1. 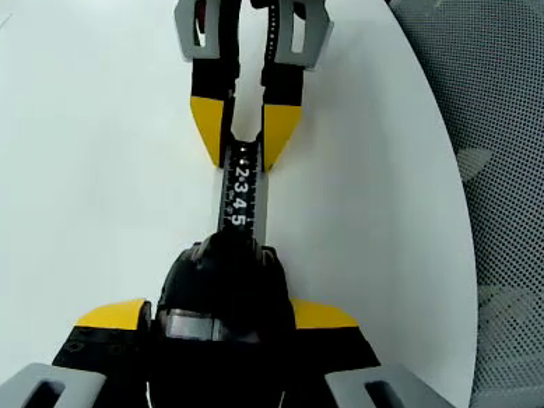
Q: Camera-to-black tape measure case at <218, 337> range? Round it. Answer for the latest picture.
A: 8 centimeters
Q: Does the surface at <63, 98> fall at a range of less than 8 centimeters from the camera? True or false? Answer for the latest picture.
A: false
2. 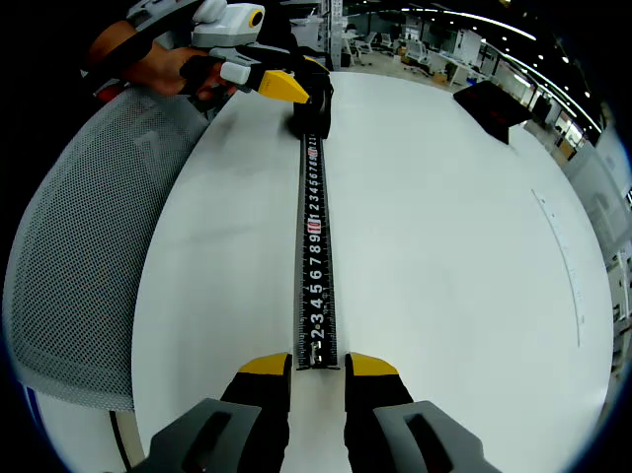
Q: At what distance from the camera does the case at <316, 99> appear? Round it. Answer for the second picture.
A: 19 centimeters
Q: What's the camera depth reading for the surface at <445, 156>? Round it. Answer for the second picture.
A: 23 centimeters
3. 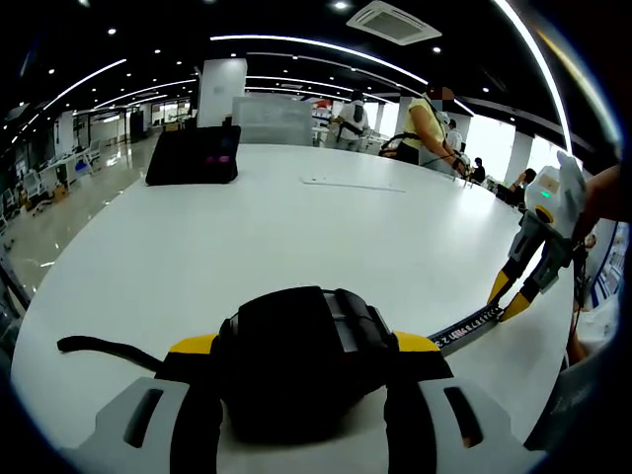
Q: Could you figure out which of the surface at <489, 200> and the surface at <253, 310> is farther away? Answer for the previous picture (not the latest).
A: the surface at <489, 200>
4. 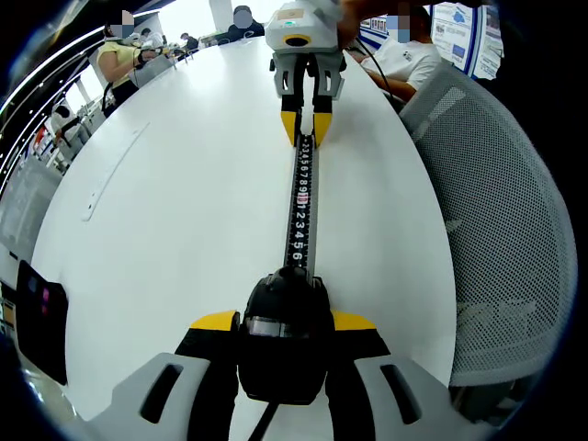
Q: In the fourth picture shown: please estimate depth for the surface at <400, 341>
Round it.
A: 13 centimeters
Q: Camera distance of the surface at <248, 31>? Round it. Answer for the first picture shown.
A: 25 centimeters
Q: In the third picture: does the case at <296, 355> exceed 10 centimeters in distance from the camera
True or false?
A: false
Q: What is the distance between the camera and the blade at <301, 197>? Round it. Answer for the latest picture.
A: 20 centimeters
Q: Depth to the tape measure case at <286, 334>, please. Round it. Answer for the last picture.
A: 7 centimeters
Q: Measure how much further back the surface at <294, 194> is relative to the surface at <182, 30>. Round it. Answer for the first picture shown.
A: 5 centimeters
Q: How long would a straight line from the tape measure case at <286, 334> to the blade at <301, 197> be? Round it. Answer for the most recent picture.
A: 15 centimeters
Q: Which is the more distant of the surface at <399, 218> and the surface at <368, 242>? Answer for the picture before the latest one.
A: the surface at <399, 218>
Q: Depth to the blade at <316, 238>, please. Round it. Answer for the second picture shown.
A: 15 centimeters
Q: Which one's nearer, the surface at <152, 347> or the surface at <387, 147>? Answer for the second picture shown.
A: the surface at <152, 347>
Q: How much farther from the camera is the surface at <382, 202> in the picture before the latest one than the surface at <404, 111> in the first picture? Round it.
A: 21 centimeters
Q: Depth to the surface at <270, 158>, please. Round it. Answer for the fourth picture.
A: 24 centimeters
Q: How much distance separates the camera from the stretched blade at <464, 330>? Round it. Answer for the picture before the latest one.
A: 15 centimeters
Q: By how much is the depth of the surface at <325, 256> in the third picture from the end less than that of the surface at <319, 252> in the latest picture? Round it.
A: 3 centimeters
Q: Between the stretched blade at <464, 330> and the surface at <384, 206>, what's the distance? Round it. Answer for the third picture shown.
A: 32 centimeters
